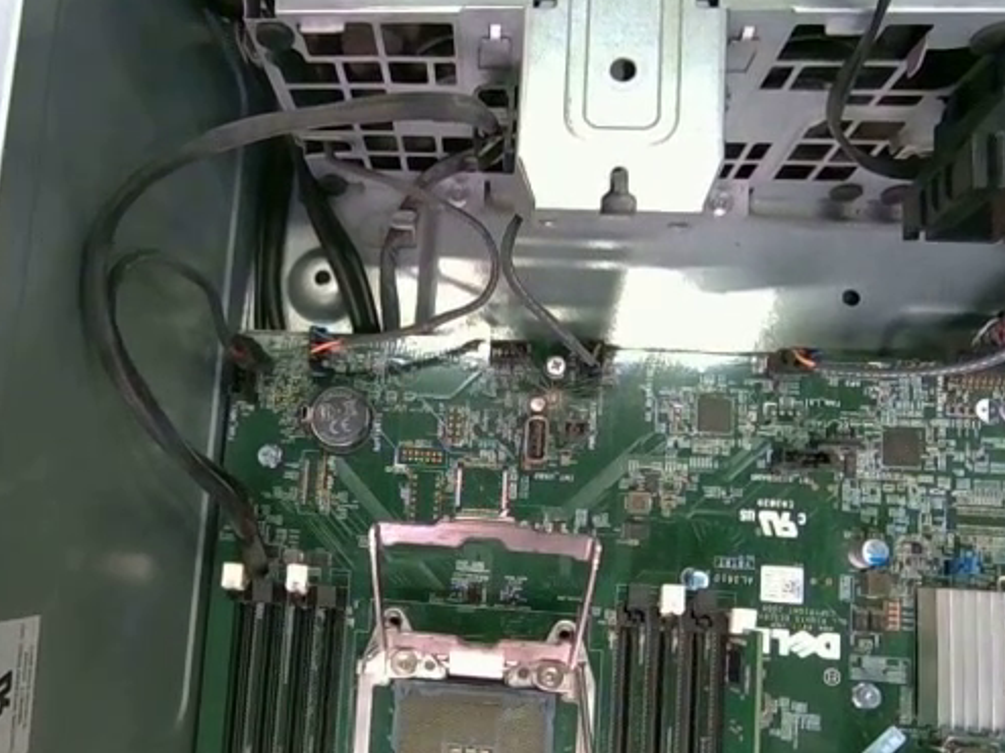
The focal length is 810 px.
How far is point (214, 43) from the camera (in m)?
0.252
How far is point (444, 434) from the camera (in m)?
0.271
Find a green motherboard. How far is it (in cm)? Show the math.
Pixel: (774, 513)
Edge pixels: (203, 645), (917, 661)
Span in pixels = √((917 − 203)² + (661 − 645)²) = 714 px
Actual span ≈ 22.6 cm
Distance = focal length × actual span ÷ span in pixels = 810 × 22.6 ÷ 714 = 25.6 cm
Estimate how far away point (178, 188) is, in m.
0.230
